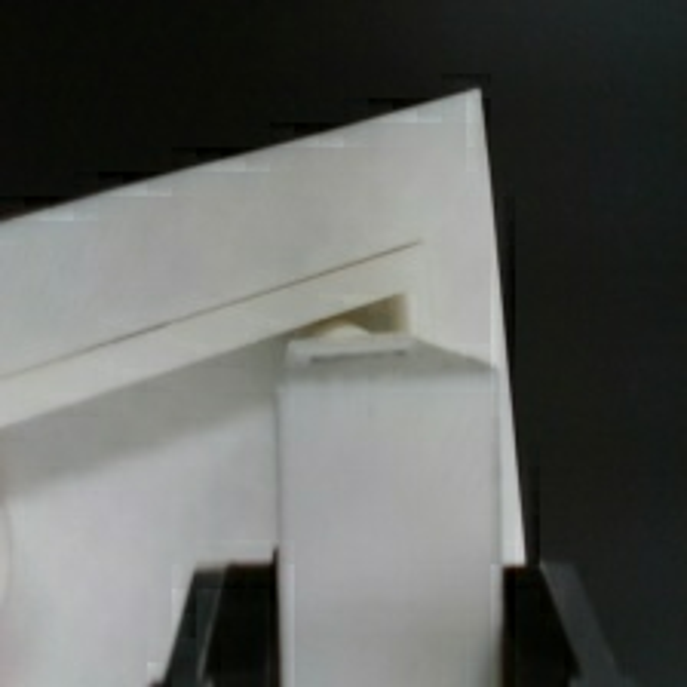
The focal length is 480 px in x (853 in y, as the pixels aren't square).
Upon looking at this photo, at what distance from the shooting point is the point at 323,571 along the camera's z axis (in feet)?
0.225

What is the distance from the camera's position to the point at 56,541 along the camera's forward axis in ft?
0.469

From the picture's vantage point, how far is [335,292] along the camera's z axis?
12.6cm

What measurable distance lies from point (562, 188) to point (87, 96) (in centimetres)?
15.1

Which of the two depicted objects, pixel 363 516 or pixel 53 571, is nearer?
pixel 363 516

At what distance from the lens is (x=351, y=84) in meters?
0.153

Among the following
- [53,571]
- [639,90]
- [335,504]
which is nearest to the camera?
[335,504]

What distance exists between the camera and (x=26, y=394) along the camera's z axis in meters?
0.115

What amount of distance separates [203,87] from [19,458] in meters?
0.081

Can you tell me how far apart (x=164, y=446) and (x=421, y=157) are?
90 millimetres

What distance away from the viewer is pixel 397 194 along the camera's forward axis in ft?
0.422

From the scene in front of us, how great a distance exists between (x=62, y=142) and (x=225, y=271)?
5.9 cm

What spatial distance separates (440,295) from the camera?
131 millimetres

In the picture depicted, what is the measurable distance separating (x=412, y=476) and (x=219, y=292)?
6.9cm

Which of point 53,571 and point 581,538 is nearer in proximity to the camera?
point 53,571

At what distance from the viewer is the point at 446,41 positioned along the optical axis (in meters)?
0.158

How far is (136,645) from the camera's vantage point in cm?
14.8

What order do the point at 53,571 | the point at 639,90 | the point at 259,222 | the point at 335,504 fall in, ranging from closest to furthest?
1. the point at 335,504
2. the point at 259,222
3. the point at 53,571
4. the point at 639,90

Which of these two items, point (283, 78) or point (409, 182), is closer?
point (409, 182)

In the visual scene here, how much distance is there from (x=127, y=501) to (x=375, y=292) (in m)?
0.083

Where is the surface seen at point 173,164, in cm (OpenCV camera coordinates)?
(-5.2, -2.9, 14.5)

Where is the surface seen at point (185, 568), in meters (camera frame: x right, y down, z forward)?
(-0.050, 0.040, 0.149)

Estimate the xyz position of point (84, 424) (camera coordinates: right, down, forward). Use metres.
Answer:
(-0.078, 0.014, 0.143)
